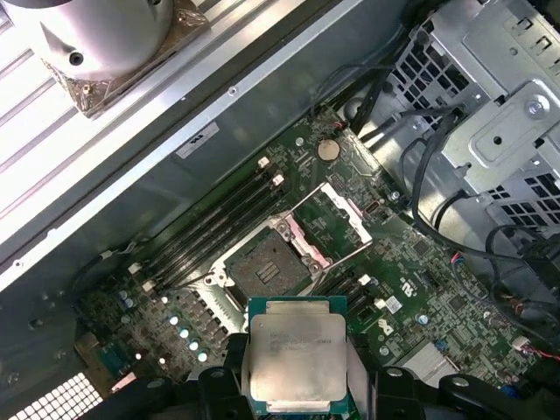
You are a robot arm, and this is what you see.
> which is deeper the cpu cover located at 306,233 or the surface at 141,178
The cpu cover located at 306,233.
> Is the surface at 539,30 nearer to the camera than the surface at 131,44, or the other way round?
The surface at 539,30.
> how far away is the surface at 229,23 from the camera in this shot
About 354mm.
